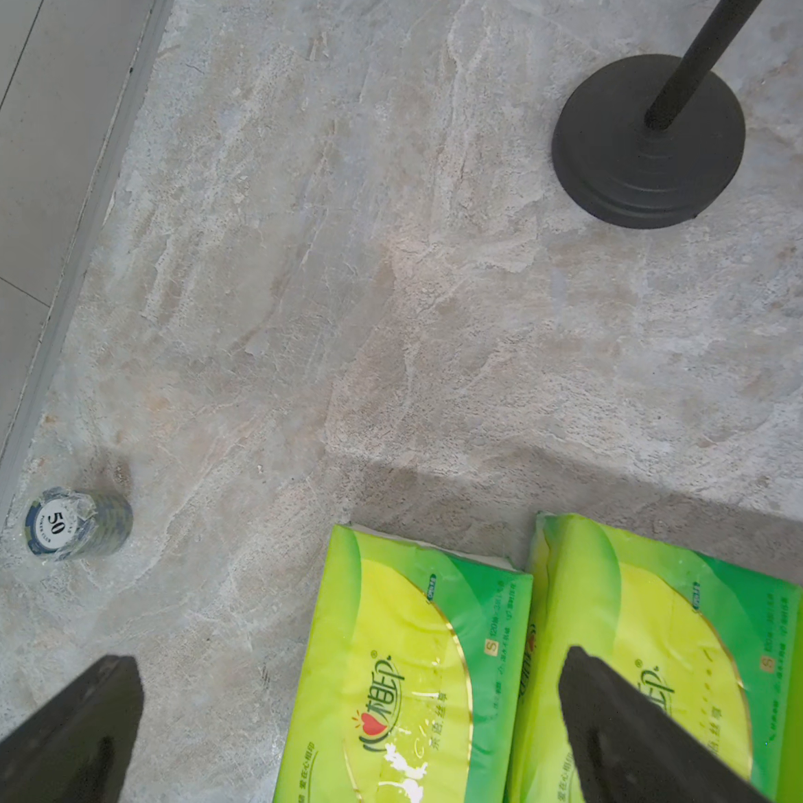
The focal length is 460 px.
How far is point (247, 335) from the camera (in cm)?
31.0
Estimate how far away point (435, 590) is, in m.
0.20
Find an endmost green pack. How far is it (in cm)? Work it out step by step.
Location: (404, 707)
Edges: (304, 662), (515, 708)
Apparent span = sqrt((515 - 304)^2 + (708 - 662)^2) = 216 px
Real span: about 9.2 cm
Distance = focal length * real span / apparent span = 460 * 9.2 / 216 = 19.6 cm
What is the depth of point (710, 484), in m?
0.26
